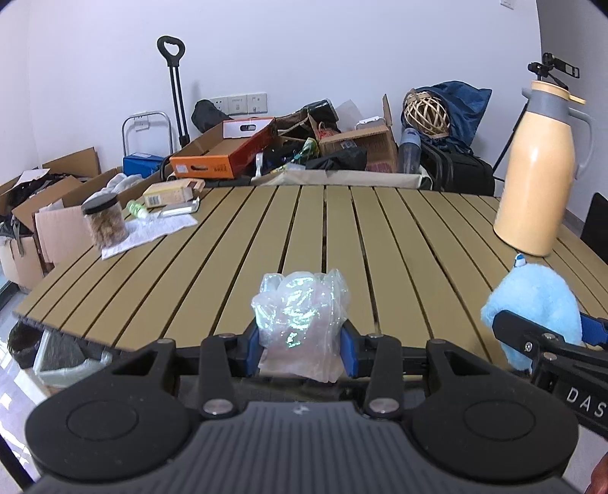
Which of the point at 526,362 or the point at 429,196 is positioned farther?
the point at 429,196

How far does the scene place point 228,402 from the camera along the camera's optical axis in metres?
0.061

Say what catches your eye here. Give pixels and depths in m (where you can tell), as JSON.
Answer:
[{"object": "small box", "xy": [171, 192], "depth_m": 0.621}, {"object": "crumpled clear plastic wrapper", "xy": [300, 319]}, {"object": "bin", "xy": [65, 361]}, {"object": "plush ball", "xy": [532, 304], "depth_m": 0.126}, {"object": "slatted table", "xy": [342, 236], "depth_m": 0.470}, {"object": "tall yellow thermos", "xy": [540, 171], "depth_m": 0.335}]

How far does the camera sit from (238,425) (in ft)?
0.170

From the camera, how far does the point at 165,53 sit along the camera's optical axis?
73.2 cm

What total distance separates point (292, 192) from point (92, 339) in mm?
530

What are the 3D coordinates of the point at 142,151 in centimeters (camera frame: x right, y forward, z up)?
(-80.5, 119.3, 51.7)

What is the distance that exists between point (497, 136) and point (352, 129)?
735mm

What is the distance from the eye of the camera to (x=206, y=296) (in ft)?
1.143

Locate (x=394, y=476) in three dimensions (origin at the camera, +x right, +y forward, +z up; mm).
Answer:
(16, 37, -40)

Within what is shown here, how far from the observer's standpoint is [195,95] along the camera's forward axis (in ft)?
3.520

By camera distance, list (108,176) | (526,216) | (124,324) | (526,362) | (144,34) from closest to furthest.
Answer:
(526,362) → (124,324) → (526,216) → (144,34) → (108,176)

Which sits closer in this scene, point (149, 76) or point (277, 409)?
point (277, 409)

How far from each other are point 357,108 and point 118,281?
0.985 m

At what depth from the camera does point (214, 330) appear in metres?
0.297

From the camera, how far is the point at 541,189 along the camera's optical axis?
34.5 centimetres

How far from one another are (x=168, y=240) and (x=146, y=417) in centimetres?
49.0

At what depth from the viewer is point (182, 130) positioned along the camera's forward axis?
961 mm
